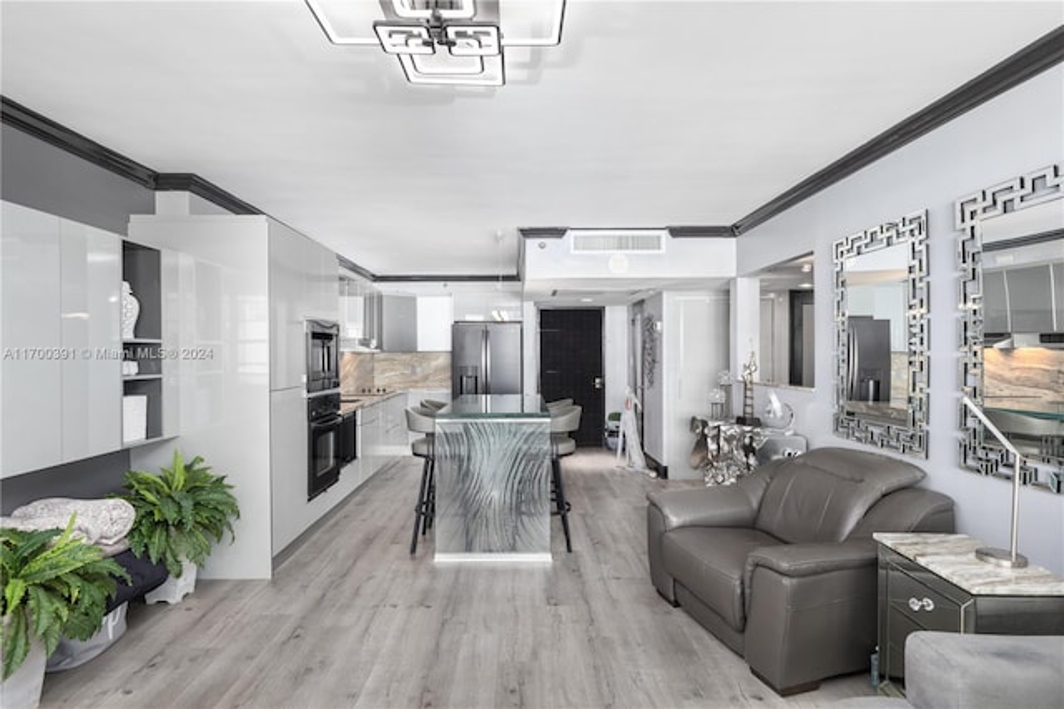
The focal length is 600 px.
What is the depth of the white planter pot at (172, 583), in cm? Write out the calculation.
Edge pixels: (148, 604), (193, 563)
Real size ≈ 35.0 cm
Size in pixels = √((193 − 148)² + (604 − 563)²) = 61 px
Depth = focal length × real size ÷ size in pixels = 600 × 35.0 ÷ 61 = 344.3 cm
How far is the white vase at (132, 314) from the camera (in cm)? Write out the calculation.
Edge pixels: (128, 282), (128, 340)
Real size ≈ 31.7 cm
Size in pixels = 340 − 282 = 58 px
Depth = focal length × real size ÷ size in pixels = 600 × 31.7 ÷ 58 = 327.9 cm
